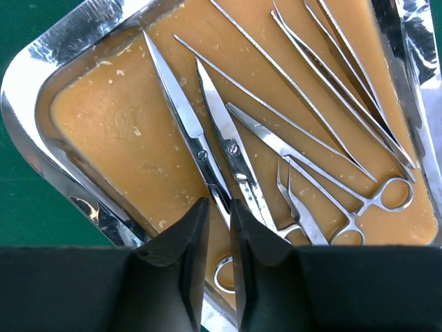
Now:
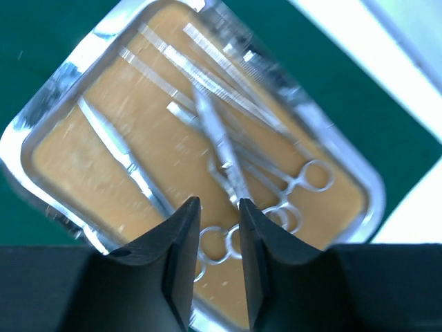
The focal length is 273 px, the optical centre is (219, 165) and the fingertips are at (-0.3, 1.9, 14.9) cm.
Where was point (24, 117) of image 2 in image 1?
[51, 44]
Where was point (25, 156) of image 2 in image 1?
[43, 103]
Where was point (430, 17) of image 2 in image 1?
out of view
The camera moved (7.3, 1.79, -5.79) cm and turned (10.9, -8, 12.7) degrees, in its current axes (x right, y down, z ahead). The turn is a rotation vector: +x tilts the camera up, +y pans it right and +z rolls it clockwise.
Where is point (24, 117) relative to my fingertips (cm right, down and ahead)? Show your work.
Same point in image 1: (51, 44)
Lens distortion: small
Without the rotation = (51, 44) rotated by (-10.9, 8, -12.7) degrees = (92, 138)
Shift in x = 92 - 24 = 68 px
Pixels from centre = 92 - 219 = -127 px
Depth = (focal length * move right - pixels from centre * move ahead) / shift = (273 * 7.3 - (-127) * (-5.79)) / 68 = (1992.9 - 735.33) / 68 = 1257.57 / 68 = 18.5 cm
Right of the camera: about -13.4 cm
Down from the camera: about -3.3 cm
Offset = (right, down, depth) - fingertips = (-13.4, -3.3, 18.5) - (-0.3, 1.9, 14.9) = (-13.1, -5.2, 3.6) cm
If I closed now, would that point be between the fingertips? no
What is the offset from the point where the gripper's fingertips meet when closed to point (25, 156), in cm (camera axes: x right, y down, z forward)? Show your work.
Same point in image 1: (43, 103)
Lens distortion: small
Without the rotation = (43, 103) rotated by (-10.9, 8, -12.7) degrees = (91, 191)
Shift in x = 91 - 25 = 66 px
Pixels from centre = 91 - 219 = -128 px
Depth = (focal length * move right - pixels from centre * move ahead) / shift = (273 * 7.3 - (-128) * (-5.79)) / 66 = (1992.9 - 741.12) / 66 = 1251.78 / 66 = 19.0 cm
Right of the camera: about -13.8 cm
Down from the camera: about -0.6 cm
Offset = (right, down, depth) - fingertips = (-13.8, -0.6, 19.0) - (-0.3, 1.9, 14.9) = (-13.5, -2.5, 4.1) cm
If I closed now, would that point be between the fingertips? no
